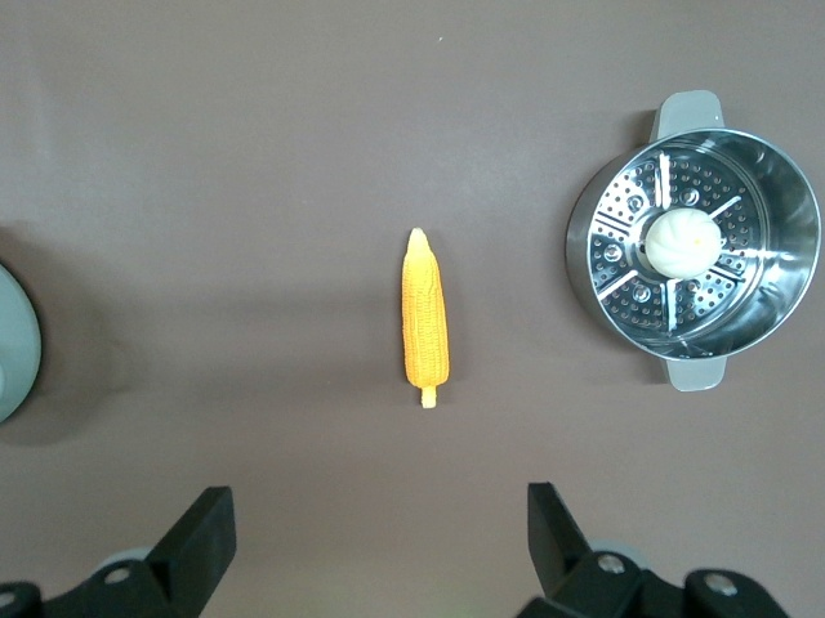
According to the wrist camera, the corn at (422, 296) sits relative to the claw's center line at 3 cm up.
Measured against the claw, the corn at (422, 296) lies right.
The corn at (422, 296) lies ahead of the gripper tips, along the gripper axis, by 39 cm.
